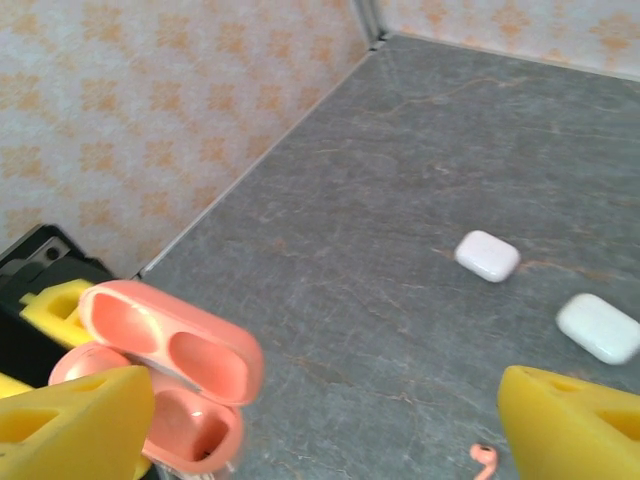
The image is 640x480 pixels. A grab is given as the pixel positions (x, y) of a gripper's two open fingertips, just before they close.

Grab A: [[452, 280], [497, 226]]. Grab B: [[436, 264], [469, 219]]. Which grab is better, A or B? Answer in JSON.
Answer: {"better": "A", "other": "misses"}

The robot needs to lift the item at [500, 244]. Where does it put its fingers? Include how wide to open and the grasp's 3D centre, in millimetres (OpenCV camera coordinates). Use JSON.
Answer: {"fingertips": [[468, 281], [505, 238]], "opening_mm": 64, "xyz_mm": [175, 25, 418]}

